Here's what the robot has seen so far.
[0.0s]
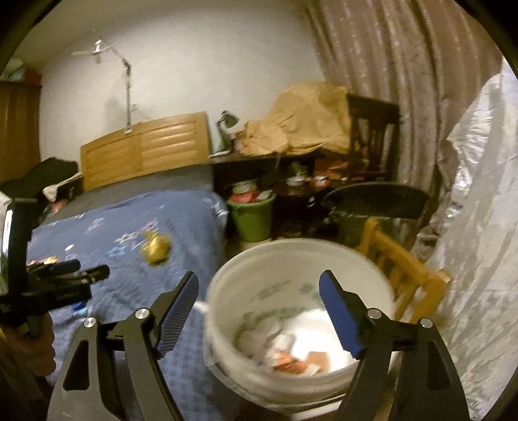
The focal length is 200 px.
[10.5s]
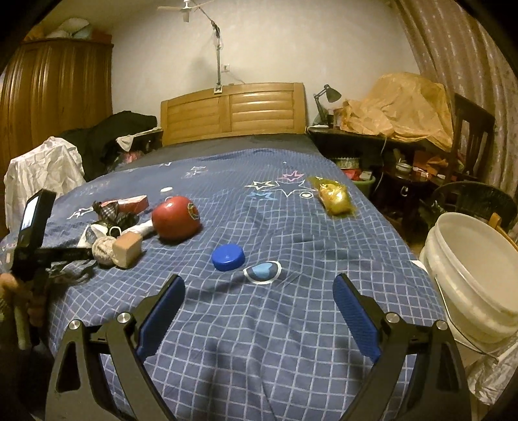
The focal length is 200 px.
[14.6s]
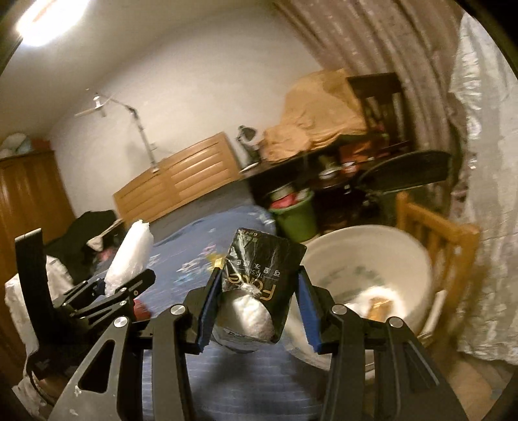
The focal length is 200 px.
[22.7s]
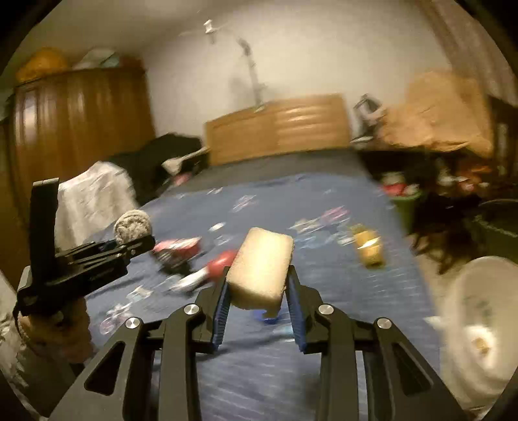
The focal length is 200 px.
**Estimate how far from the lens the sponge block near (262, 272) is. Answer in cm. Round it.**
The z-distance from the camera to the sponge block near (262, 272) is 11 centimetres.

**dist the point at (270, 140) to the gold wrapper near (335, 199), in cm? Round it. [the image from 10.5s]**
The 3D distance between the point at (270, 140) and the gold wrapper near (335, 199) comes to 124 centimetres.

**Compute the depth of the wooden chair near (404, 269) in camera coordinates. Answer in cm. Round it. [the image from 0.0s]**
Looking through the camera, the wooden chair near (404, 269) is about 30 centimetres away.

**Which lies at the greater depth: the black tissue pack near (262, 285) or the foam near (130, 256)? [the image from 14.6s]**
Of the black tissue pack near (262, 285) and the foam near (130, 256), the one sitting further away is the foam.

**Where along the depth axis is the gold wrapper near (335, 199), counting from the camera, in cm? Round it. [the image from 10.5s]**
The gold wrapper near (335, 199) has a depth from the camera of 31 centimetres.

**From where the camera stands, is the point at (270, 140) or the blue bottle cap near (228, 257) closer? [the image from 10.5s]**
Of the point at (270, 140) and the blue bottle cap near (228, 257), the shallower in depth is the blue bottle cap near (228, 257).

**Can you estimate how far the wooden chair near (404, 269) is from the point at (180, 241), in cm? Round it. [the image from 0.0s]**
In the real scene, the point at (180, 241) and the wooden chair near (404, 269) are separated by 48 centimetres, point to point.

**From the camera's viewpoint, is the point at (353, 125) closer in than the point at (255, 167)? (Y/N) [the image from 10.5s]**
N.

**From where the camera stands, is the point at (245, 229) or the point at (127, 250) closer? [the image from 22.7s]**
Of the point at (245, 229) and the point at (127, 250), the lower depth value goes to the point at (127, 250).

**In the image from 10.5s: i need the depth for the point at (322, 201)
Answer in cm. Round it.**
From where the picture was taken, the point at (322, 201) is about 34 centimetres away.

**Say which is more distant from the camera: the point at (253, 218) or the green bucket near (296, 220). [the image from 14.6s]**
Of the point at (253, 218) and the green bucket near (296, 220), the one sitting further away is the green bucket near (296, 220).

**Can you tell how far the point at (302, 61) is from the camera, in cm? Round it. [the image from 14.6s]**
The camera's distance to the point at (302, 61) comes out to 169 centimetres.

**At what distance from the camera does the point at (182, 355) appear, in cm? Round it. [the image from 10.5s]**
From where the picture was taken, the point at (182, 355) is about 12 centimetres away.

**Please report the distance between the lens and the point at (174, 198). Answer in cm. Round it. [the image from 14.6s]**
The camera sees the point at (174, 198) at a depth of 197 centimetres.

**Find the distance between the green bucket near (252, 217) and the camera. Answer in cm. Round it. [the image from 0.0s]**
The depth of the green bucket near (252, 217) is 135 centimetres.

